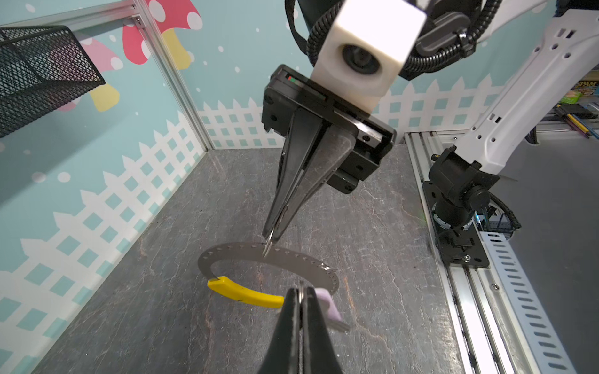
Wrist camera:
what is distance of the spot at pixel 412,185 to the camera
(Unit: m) ~0.53m.
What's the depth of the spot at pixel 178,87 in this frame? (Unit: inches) ~28in.
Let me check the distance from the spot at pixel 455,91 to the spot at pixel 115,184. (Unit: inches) ~37in.
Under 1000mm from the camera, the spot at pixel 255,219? Yes.
